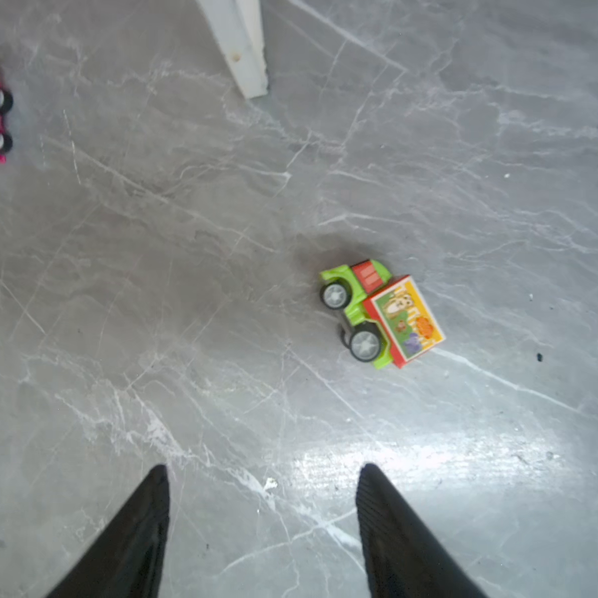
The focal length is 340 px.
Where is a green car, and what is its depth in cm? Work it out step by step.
Pixel: (355, 281)
Endpoints: (355, 265), (356, 359)
Size in pixels = √((356 − 355)² + (359 − 265)²) = 94 px
True size ≈ 3.7 cm
Distance from the camera = focal length × true size ÷ size in pixels = 340 × 3.7 ÷ 94 = 13.4 cm
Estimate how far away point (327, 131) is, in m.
0.166
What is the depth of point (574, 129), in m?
0.146
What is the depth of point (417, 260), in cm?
16.2
